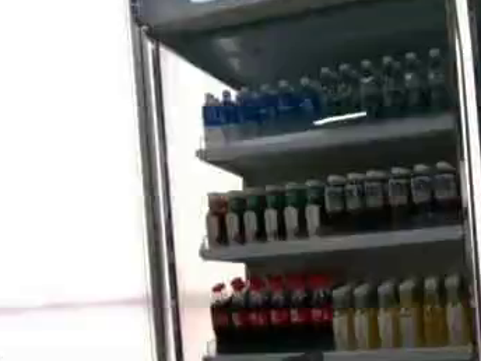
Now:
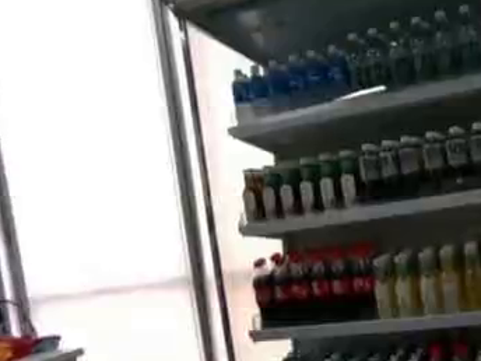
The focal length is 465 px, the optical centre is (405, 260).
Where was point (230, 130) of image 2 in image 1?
[197, 153]
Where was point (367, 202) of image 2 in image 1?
[330, 232]
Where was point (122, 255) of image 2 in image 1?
[79, 269]
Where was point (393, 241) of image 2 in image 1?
[354, 273]
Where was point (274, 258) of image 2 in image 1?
[234, 283]
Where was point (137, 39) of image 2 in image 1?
[113, 54]
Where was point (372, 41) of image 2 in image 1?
[344, 76]
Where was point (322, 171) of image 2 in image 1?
[287, 199]
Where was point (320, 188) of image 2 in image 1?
[285, 216]
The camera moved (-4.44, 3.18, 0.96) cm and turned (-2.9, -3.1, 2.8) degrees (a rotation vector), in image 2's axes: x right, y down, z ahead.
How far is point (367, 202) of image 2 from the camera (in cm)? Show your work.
Same point in image 1: (330, 232)
Lens distortion: small
With the camera's turn undone = (330, 232) rotated by (2.9, 3.1, -2.8) degrees = (354, 212)
Shift in x = 354 − 367 = -13 px
Pixels from centre = 354 − 405 = -51 px
Depth = (focal length × move right − pixels from centre × move ahead) ÷ shift = (465 × (-4.44) − (-51) × 0.96) ÷ (-13) = (-2064.6 − (-48.96)) ÷ (-13) = -2015.64 ÷ (-13) = 155.0 cm
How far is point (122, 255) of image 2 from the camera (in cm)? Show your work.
Same point in image 1: (79, 269)
Lens distortion: small
With the camera's turn undone = (79, 269) rotated by (2.9, 3.1, -2.8) degrees = (116, 260)
Shift in x = 116 − 122 = -6 px, too small to triangulate
Depth by eye ≈ 248.2 cm
